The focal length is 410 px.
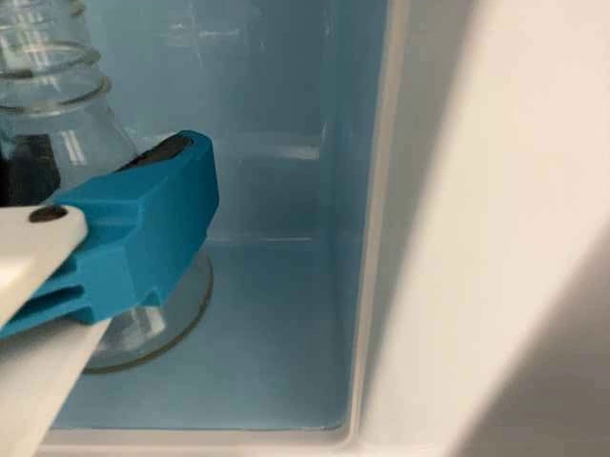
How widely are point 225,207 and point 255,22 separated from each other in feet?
0.332

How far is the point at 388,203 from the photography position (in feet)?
0.298

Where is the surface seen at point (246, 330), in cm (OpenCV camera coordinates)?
(-2.6, 4.8, 19.6)

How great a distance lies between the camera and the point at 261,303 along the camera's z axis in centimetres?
21.1

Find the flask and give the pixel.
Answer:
(71, 125)

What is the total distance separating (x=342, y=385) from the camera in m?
0.168

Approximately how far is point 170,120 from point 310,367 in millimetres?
143

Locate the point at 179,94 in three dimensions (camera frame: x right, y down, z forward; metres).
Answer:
(-0.062, -0.069, 0.212)

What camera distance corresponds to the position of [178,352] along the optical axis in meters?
0.186

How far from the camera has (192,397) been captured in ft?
0.548

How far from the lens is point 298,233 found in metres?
0.255

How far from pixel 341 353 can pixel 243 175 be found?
114 mm

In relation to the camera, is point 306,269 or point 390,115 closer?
point 390,115

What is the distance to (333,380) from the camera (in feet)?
0.558

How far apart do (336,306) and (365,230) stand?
100mm

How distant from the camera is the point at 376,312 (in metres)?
0.109

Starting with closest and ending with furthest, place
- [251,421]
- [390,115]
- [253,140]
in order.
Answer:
1. [390,115]
2. [251,421]
3. [253,140]

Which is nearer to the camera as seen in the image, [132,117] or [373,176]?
[373,176]
